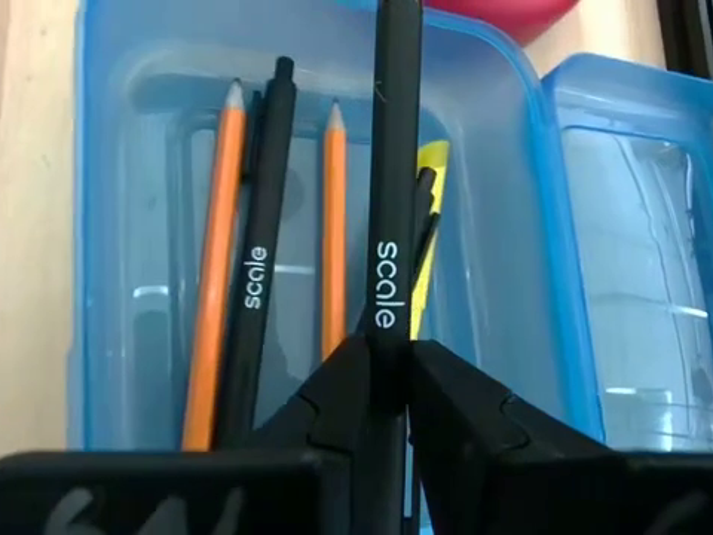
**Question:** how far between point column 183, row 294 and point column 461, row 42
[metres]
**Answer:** 0.120m

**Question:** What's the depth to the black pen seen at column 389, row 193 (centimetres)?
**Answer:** 10.1cm

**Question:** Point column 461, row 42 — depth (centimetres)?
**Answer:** 16.0cm

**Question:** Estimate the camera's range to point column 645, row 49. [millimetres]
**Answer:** 267mm

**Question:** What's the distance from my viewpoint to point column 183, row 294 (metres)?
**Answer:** 0.139m

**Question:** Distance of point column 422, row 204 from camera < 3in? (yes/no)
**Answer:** no

